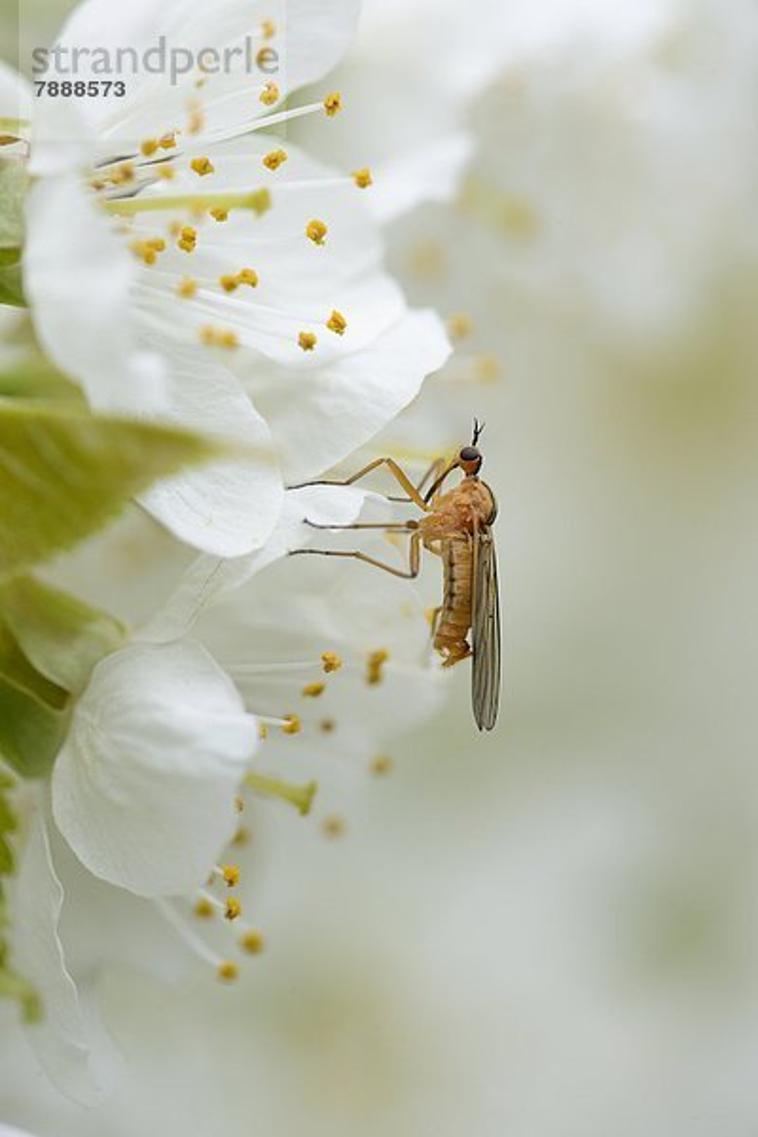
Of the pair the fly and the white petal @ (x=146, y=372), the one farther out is the fly.
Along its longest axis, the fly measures 1.0 centimeters.
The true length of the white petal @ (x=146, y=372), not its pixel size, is 1.1 centimeters.
